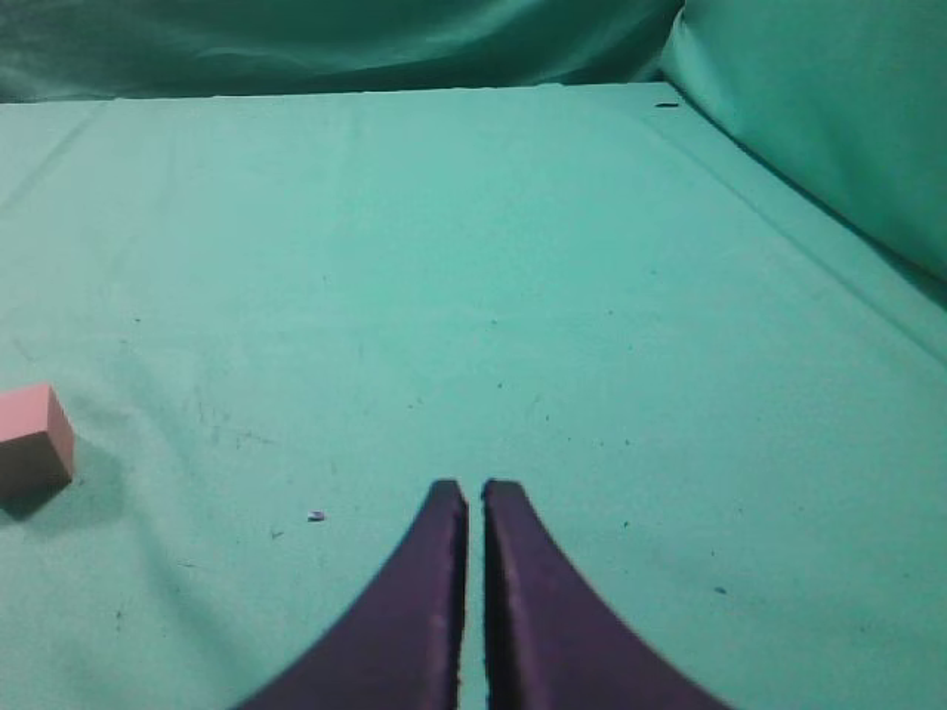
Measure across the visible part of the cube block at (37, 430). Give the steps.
Real size ≈ 4.9 cm
Endpoints: (37, 385), (37, 506)
Size in the image = 506 - 385 = 121 px
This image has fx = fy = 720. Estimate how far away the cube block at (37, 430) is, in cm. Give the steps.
Distance from the camera = focal length · real size / size in the image = 720 · 4.9 / 121 = 29.2 cm
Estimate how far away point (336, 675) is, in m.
0.066
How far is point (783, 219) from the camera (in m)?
0.458
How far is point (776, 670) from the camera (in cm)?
23.3
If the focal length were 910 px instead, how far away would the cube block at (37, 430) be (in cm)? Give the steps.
Distance from the camera = focal length · real size / size in the image = 910 · 4.9 / 121 = 36.9 cm
